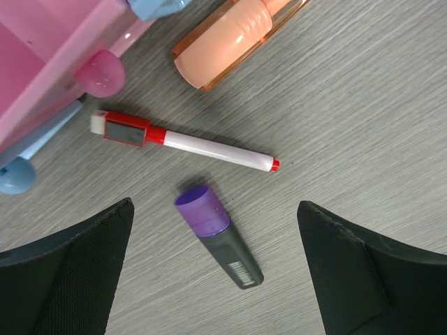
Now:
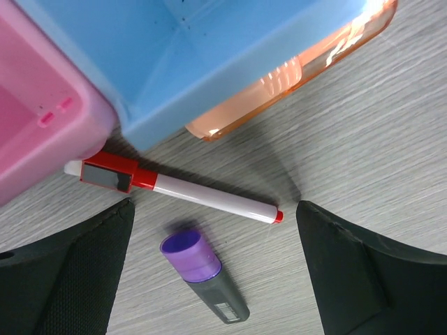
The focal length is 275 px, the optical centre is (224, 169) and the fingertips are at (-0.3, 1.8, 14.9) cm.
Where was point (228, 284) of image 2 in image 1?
[239, 242]
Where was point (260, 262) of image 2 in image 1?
[267, 220]
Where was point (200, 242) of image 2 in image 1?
[207, 193]
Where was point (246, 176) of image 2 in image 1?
[243, 128]
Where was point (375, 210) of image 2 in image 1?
[365, 155]
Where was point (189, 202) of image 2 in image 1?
[196, 157]
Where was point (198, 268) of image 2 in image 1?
[208, 220]
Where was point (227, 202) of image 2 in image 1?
[230, 154]
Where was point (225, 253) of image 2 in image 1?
[234, 212]
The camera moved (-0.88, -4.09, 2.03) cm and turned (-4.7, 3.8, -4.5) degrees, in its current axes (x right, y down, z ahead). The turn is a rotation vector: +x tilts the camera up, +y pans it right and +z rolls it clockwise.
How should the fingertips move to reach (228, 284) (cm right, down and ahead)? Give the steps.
Match in image 1: (239, 242)
Lens distortion: small
Corrected for the turn = (239, 242) rotated by (4.7, -3.8, 4.5) degrees = (216, 219)
Disparity in y = 219 - 284 = -65 px
Pixels from centre = 219 - 169 = 50 px
Depth = (focal length * move down - pixels from centre * move ahead) / disparity = (275 * (-4.09) - 50 * 2.03) / (-65) = (-1124.75 - 101.5) / (-65) = -1226.25 / (-65) = 18.9 cm
Right of the camera = (x - centre x) * depth / focal length = (228 - 224) * 18.9 / 275 = 0.3 cm
Down from the camera = (y - centre y) * depth / focal length = (284 - 169) * 18.9 / 275 = 7.9 cm
Offset = (right, down, depth) - fingertips = (0.3, 7.9, 18.9) - (-0.3, 1.8, 14.9) = (0.6, 6.1, 4.0) cm
Between the fingers? no
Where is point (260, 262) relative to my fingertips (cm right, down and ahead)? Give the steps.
Match in image 1: (267, 220)
Lens distortion: small
Corrected for the turn = (267, 220) rotated by (4.7, -3.8, 4.5) degrees = (245, 199)
Disparity in y = 199 - 262 = -63 px
Pixels from centre = 199 - 169 = 30 px
Depth = (focal length * move down - pixels from centre * move ahead) / disparity = (275 * (-4.09) - 30 * 2.03) / (-63) = (-1124.75 - 60.9) / (-63) = -1185.65 / (-63) = 18.8 cm
Right of the camera = (x - centre x) * depth / focal length = (260 - 224) * 18.8 / 275 = 2.5 cm
Down from the camera = (y - centre y) * depth / focal length = (262 - 169) * 18.8 / 275 = 6.4 cm
Offset = (right, down, depth) - fingertips = (2.5, 6.4, 18.8) - (-0.3, 1.8, 14.9) = (2.8, 4.6, 3.9) cm
Between the fingers? no
